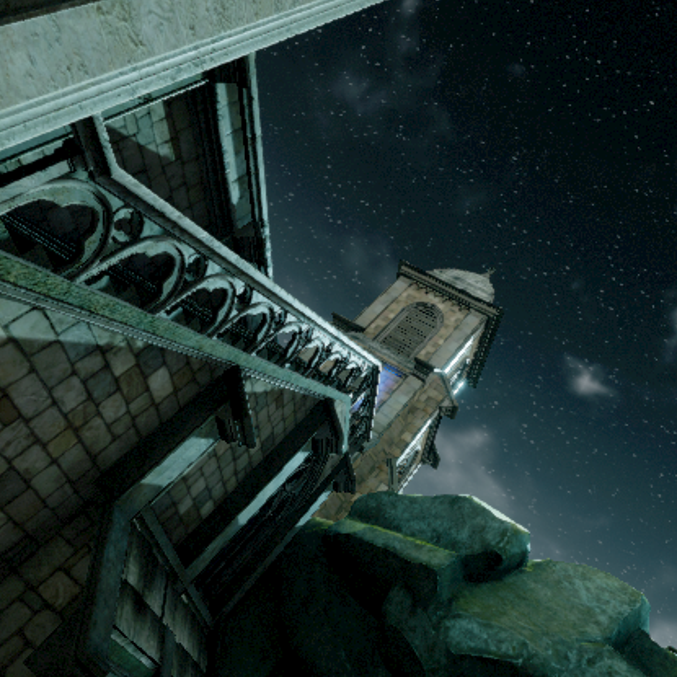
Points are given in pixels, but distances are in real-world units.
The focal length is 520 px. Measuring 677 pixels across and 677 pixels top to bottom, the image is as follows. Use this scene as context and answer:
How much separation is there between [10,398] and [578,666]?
29.7ft

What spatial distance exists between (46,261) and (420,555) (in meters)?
8.17

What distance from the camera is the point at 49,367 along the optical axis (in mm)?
5282

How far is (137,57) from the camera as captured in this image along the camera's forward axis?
3.58m

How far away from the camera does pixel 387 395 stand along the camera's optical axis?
20.6m

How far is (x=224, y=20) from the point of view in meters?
3.99

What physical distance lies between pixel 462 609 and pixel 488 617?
0.48 metres

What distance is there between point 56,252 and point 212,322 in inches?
85.8

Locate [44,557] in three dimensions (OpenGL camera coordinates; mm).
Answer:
(-3352, -2528, -5901)

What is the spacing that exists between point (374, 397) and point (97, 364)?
8.99 m

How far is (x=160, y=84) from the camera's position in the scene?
13.9ft

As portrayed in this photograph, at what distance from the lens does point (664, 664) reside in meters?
8.32

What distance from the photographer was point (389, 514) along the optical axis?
38.1 ft

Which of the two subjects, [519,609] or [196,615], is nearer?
[519,609]

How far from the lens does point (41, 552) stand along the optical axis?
5.94 metres

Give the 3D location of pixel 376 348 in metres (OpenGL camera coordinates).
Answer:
(1.65, -0.54, -22.46)

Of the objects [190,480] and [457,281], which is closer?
[190,480]

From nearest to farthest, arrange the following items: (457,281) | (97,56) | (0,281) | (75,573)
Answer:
(97,56), (0,281), (75,573), (457,281)

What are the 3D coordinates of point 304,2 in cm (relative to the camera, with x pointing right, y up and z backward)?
(-26, 267, -454)

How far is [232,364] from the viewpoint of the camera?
7680 mm

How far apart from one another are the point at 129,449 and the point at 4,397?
207 cm

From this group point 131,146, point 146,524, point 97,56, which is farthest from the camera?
point 131,146

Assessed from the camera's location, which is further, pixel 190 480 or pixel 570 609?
pixel 570 609
